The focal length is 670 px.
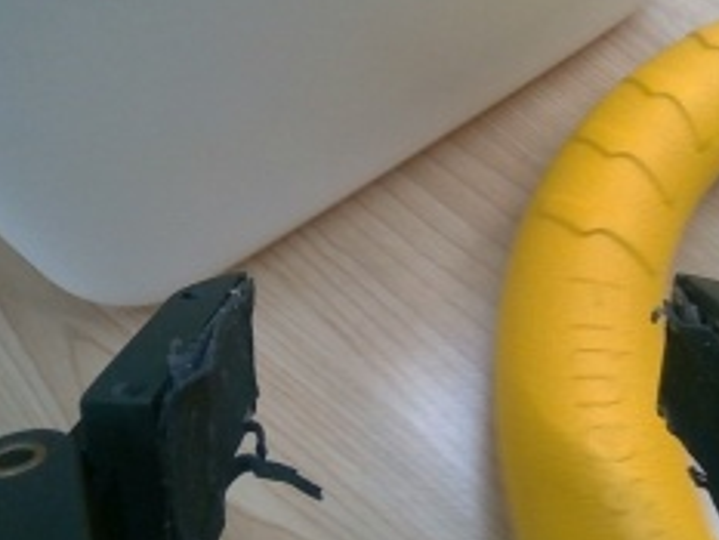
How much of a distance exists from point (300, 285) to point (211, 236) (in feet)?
0.11

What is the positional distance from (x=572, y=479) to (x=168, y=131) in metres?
0.12

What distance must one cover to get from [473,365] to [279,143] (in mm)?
81

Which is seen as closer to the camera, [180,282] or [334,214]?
[180,282]

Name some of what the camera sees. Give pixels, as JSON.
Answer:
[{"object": "ring", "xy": [609, 374]}]

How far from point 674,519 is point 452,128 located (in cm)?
13.6

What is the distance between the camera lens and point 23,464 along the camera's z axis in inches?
2.69

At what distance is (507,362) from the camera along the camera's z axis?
155 millimetres

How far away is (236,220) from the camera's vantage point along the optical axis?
189mm

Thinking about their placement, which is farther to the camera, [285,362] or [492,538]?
[285,362]

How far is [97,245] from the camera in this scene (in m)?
0.17

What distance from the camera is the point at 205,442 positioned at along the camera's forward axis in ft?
0.26

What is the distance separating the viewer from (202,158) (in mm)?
166

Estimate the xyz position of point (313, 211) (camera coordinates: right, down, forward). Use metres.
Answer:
(-0.014, -0.018, 0.205)

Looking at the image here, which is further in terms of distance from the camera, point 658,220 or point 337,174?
point 337,174

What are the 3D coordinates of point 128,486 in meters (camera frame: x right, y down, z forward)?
(-0.024, 0.022, 0.070)

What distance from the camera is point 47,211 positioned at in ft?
0.52

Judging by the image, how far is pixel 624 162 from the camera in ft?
0.55
